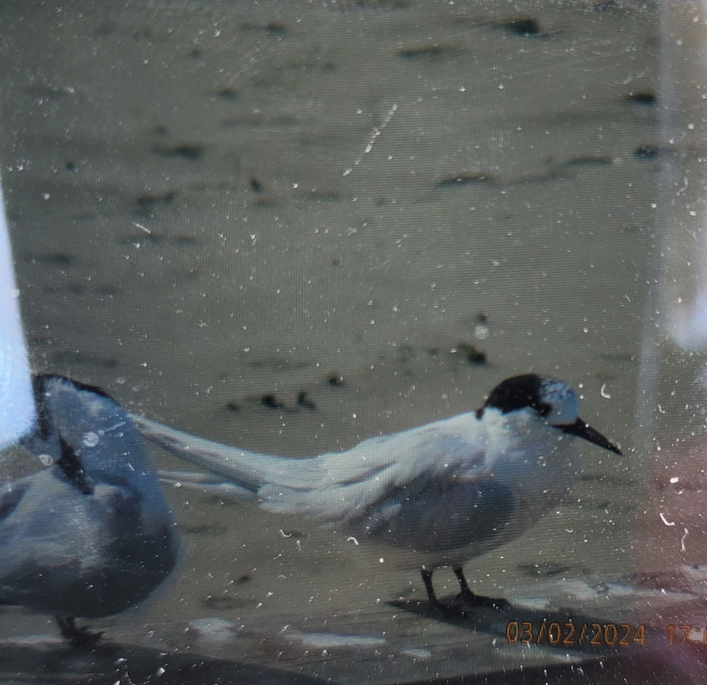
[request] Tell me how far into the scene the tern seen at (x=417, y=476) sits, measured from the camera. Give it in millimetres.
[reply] 488
